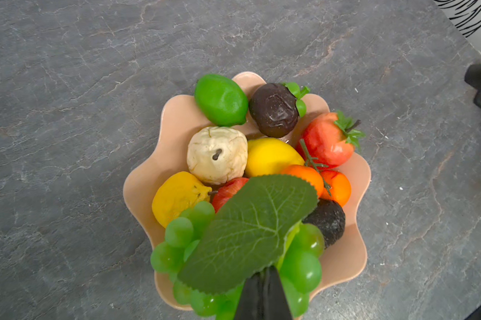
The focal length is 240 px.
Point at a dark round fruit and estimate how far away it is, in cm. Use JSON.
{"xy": [273, 110], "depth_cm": 25.8}
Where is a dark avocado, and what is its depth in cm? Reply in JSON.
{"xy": [327, 222], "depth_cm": 22.5}
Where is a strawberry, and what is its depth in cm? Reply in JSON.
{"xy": [325, 139], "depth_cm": 25.7}
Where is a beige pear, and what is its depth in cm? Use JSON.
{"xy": [217, 155], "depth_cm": 21.4}
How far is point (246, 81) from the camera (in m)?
0.296
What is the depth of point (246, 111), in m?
0.271
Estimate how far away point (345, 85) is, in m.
0.410
